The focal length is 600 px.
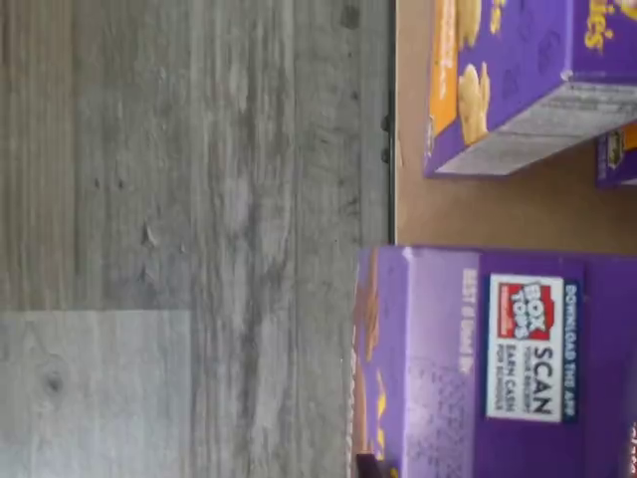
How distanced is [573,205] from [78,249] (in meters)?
0.333

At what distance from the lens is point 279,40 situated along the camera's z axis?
434mm

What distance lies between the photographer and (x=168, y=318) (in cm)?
42.9

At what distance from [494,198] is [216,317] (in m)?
0.208

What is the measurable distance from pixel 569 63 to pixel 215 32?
32.1 centimetres

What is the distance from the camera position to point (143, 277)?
1.405ft

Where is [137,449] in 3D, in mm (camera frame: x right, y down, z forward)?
(-134, 141, 427)

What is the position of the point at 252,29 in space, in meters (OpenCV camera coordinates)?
(-0.054, -0.158, 0.433)

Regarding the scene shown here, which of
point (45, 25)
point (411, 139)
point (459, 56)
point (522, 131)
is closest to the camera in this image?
point (522, 131)

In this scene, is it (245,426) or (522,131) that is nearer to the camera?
(522,131)

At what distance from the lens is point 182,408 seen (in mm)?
429

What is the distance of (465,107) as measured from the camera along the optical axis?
266 mm

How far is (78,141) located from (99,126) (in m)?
0.018

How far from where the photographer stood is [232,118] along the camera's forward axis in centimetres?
43.2

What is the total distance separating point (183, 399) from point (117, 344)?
61 mm

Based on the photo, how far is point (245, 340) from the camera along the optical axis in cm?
43.2

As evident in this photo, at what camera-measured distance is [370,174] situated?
0.437 meters

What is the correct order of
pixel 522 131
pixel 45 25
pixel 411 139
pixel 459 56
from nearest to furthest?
pixel 522 131, pixel 459 56, pixel 411 139, pixel 45 25

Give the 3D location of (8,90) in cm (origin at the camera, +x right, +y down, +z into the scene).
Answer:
(-22.5, -11.3, 42.6)

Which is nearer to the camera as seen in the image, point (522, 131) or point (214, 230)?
point (522, 131)

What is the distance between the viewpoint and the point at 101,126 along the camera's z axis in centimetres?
42.8

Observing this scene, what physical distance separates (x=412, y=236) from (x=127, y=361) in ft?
0.724
